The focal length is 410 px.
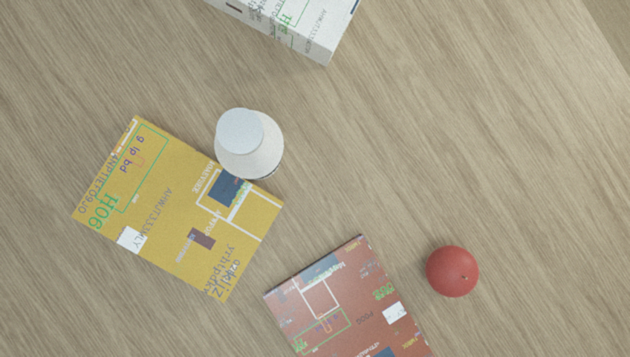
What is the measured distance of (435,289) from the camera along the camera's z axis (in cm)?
47.8

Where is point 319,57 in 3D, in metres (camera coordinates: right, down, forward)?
(0.006, -0.142, 0.481)

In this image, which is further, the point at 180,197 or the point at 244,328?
the point at 244,328

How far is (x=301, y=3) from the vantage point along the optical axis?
44.1 centimetres

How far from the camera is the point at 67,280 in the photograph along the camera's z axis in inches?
18.58

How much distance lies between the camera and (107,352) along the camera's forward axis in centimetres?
47.5

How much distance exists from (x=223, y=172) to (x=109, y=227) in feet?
0.45

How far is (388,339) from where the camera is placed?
1.610 feet

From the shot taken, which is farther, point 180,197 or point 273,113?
point 273,113

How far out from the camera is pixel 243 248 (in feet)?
1.51

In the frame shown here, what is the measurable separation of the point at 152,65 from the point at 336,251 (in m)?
0.31

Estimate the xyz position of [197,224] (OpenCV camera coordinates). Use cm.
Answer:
(-13.1, 5.1, 45.7)

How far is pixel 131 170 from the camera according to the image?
1.479 ft

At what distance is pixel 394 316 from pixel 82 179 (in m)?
0.40

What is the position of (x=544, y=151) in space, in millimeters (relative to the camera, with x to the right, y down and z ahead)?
(298, -35, 529)

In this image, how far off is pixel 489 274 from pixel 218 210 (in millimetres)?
346

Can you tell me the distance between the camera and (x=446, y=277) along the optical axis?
461 mm

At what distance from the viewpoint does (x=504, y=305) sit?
522mm

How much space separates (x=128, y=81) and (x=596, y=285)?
642 mm

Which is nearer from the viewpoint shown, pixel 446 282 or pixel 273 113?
pixel 446 282

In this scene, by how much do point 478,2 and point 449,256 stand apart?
323 millimetres
